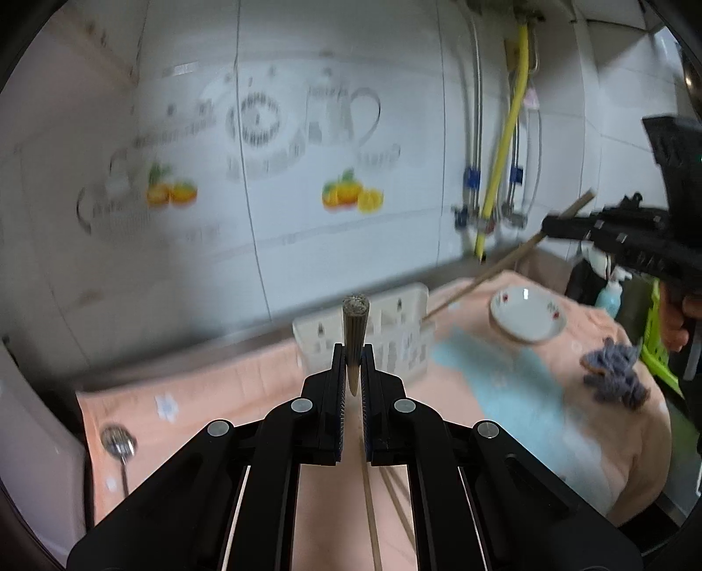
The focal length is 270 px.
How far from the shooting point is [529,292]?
55.2cm

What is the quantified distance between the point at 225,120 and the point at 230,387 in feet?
1.160

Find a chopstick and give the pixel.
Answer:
(355,333)

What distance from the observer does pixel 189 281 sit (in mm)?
306

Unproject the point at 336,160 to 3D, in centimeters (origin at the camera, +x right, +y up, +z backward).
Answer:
(-2.3, 16.5, -33.6)

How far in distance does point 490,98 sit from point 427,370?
54.6cm

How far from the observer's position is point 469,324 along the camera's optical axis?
0.522 m

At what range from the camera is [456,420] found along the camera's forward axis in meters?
0.338

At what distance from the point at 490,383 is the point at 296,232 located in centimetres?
38.7

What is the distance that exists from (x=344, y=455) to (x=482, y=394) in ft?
0.764

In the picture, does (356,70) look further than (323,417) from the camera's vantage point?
Yes

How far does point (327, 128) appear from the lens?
30.9 cm

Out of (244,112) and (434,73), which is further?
(434,73)

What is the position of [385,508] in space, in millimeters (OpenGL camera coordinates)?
(37, -261, -233)

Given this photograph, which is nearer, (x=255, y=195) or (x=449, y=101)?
(x=255, y=195)

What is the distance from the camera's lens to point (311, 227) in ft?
1.190

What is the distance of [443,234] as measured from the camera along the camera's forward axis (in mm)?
493

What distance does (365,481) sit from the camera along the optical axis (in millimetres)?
267
